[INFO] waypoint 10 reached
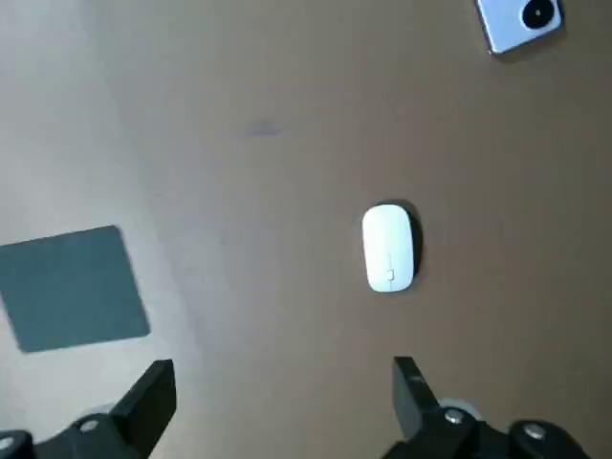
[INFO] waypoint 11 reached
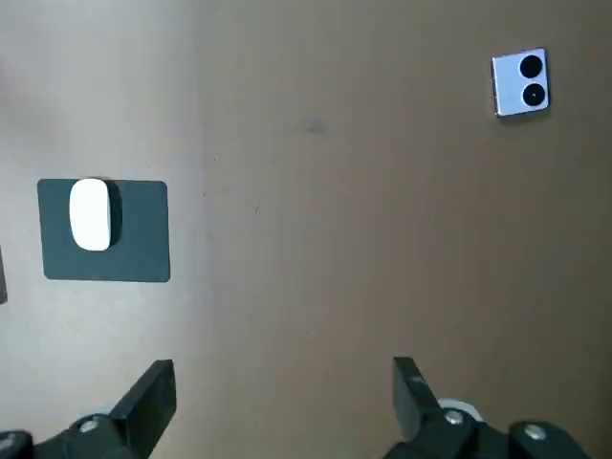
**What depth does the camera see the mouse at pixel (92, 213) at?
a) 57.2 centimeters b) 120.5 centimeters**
a

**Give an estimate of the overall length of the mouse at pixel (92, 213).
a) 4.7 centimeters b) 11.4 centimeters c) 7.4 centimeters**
b

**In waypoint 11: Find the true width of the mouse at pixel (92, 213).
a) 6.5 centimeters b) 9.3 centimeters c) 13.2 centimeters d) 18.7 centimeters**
a

